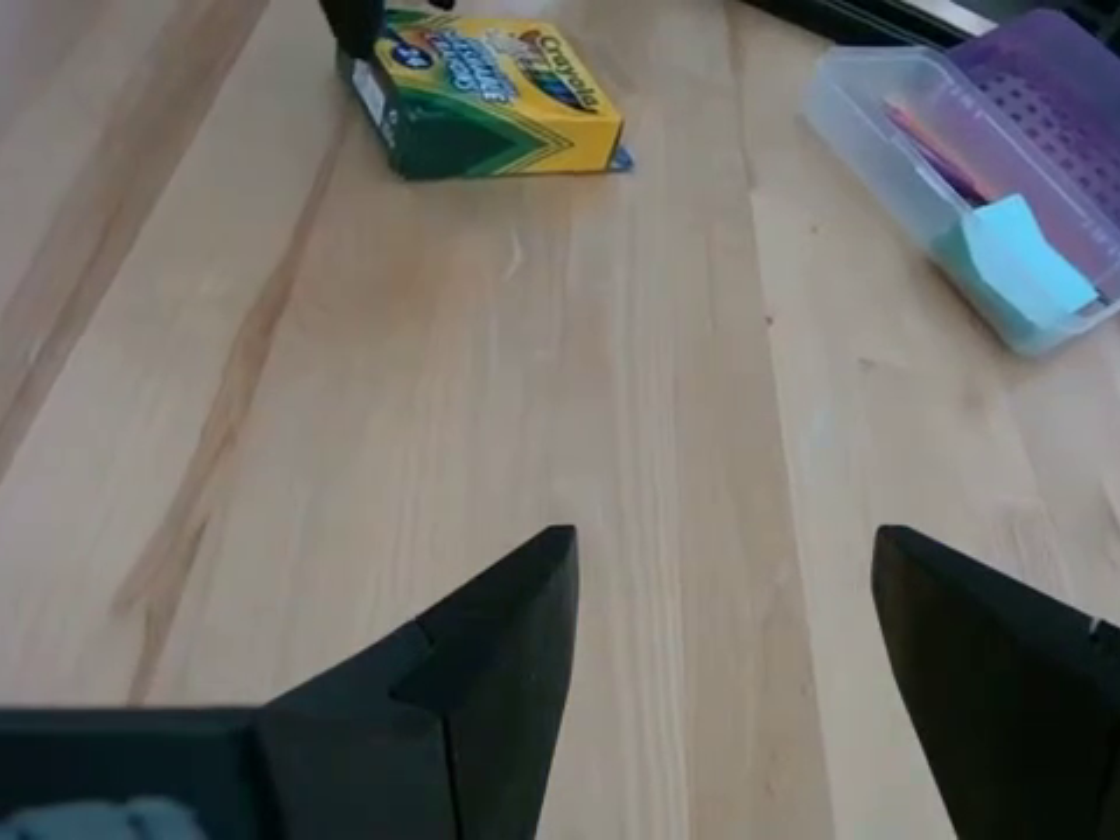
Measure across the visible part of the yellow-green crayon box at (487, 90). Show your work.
Real size ≈ 10.0 cm
Endpoints: (359, 96), (599, 86)
Size in the image = √((599 − 359)² + (96 − 86)²) = 240 px
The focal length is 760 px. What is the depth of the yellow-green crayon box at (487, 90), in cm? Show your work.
Distance = focal length × real size / size in the image = 760 × 10.0 / 240 = 31.7 cm
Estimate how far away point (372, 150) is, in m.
0.300
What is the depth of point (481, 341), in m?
0.270
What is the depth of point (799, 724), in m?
0.238
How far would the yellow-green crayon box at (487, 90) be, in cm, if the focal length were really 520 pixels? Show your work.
Distance = focal length × real size / size in the image = 520 × 10.0 / 240 = 21.7 cm
